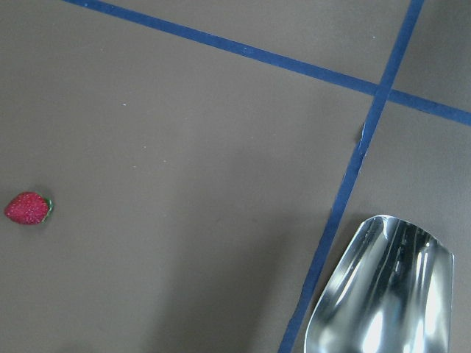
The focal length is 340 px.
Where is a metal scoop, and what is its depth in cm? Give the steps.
Position in the image: (385, 303)
Edges: (327, 284), (451, 284)
Size in the image = 451 - 327 = 124 px
True size ≈ 9.2 cm
Depth = focal length · true size / size in the image = 340 · 9.2 / 124 = 25.2 cm
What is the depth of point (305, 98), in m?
0.29
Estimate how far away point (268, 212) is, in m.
0.29
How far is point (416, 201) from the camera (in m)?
0.28
